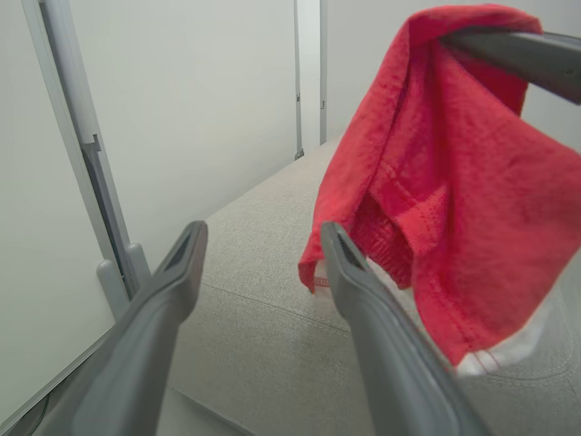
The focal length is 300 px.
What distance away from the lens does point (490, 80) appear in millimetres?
158

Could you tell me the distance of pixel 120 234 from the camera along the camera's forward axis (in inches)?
25.36

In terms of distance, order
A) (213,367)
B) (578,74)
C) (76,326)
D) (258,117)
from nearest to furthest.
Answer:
(578,74)
(213,367)
(76,326)
(258,117)

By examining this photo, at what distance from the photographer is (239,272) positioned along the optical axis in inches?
15.34

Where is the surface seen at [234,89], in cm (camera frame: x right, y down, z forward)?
(-18.2, -42.0, 94.3)

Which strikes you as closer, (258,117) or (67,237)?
(67,237)

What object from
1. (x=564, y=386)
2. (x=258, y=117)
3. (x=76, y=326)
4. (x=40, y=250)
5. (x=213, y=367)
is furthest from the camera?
(x=258, y=117)

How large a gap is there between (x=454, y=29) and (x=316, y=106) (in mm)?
1275

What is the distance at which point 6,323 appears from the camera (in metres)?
0.455

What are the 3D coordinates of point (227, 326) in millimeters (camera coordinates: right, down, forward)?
(-78, 134, 366)

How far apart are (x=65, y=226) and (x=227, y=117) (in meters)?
0.579

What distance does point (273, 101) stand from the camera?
3.927ft

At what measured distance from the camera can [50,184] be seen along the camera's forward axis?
0.492 metres

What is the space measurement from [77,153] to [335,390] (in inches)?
23.04

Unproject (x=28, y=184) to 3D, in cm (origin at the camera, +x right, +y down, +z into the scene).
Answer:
(-44.2, -5.5, 46.0)

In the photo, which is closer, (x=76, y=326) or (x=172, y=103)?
(x=76, y=326)

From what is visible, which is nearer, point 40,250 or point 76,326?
point 40,250

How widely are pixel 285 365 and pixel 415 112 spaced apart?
0.293m

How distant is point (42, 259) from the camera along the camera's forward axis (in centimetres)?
49.7

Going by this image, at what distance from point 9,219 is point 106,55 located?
0.353 m

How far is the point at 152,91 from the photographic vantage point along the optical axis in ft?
2.157

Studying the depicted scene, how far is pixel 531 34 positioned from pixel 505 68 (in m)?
0.017

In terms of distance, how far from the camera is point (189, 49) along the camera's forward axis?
0.737m
